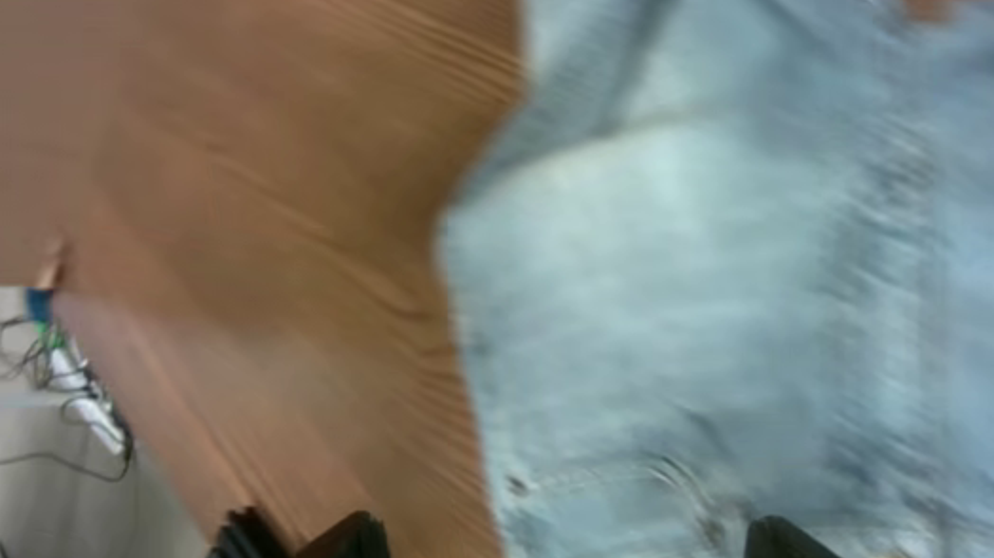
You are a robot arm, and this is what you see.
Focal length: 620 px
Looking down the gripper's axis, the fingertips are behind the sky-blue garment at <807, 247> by 195 mm.
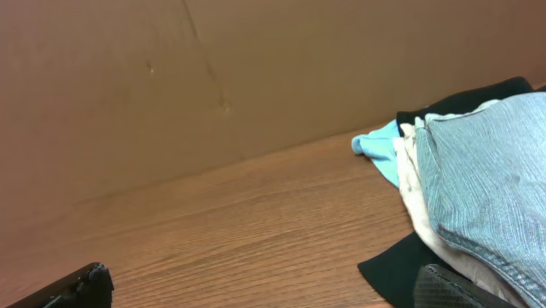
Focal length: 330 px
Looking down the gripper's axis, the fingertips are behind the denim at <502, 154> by 215 mm.
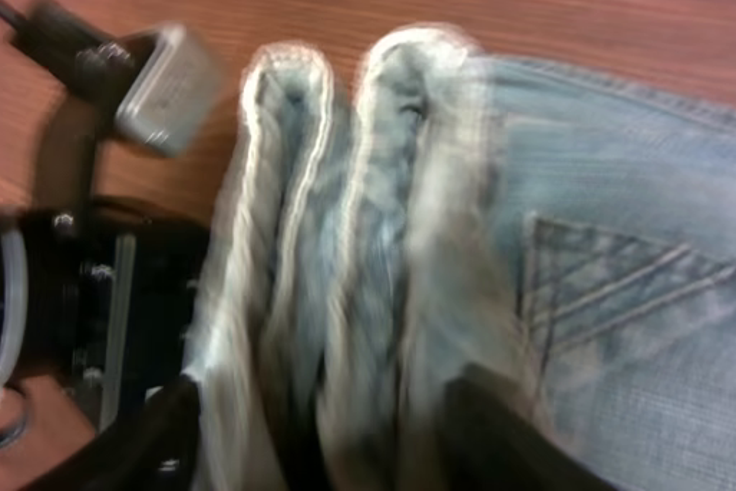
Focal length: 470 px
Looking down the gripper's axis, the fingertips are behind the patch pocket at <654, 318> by 76 mm.
